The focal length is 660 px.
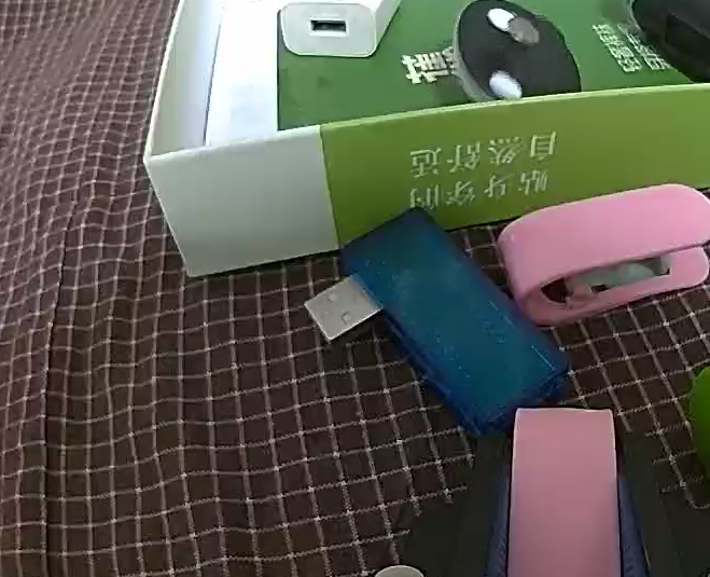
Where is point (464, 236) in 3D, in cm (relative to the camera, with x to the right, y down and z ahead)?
(2.6, -1.2, 15.7)

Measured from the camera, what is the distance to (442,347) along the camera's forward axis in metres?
0.127

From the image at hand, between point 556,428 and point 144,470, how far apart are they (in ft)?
0.279

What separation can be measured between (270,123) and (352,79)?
0.031 metres

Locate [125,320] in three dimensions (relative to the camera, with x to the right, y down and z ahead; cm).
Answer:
(-5.8, 0.8, 15.8)

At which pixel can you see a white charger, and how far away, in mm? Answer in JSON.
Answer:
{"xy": [337, 24], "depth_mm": 206}

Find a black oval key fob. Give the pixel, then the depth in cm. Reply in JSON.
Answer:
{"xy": [515, 51], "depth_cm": 16.8}

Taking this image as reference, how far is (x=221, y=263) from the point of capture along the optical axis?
0.155 metres

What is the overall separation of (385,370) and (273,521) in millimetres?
40

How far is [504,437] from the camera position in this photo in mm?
110

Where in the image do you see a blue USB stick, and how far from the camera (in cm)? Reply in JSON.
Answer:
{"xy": [450, 320], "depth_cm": 13.0}

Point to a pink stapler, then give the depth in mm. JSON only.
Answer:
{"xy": [612, 250], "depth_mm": 128}

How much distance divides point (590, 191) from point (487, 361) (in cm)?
5.8

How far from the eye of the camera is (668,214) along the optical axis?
129mm

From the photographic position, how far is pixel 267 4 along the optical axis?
243mm

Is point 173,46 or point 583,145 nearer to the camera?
point 583,145

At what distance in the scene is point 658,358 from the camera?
13.2 centimetres

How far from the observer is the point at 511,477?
0.338 ft

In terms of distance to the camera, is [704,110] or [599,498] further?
[704,110]

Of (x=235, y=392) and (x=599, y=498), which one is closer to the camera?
(x=599, y=498)

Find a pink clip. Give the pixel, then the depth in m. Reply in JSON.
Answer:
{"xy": [564, 544], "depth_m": 0.093}

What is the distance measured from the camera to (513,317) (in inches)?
5.06
